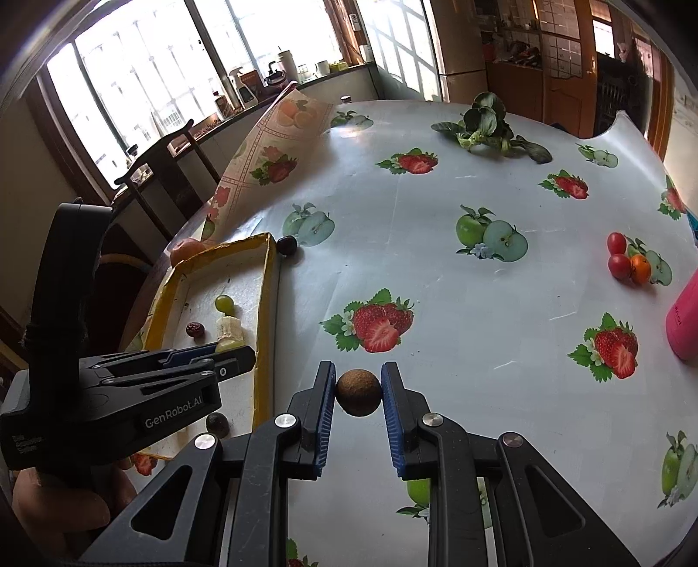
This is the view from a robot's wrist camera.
* **depth to the point at [521, 192] (mm):** 304
* **depth to the point at [541, 292] (mm):** 233
* **depth reading for the point at [438, 224] (mm):** 314
* **the point at [446, 239] depth estimate (mm):** 302
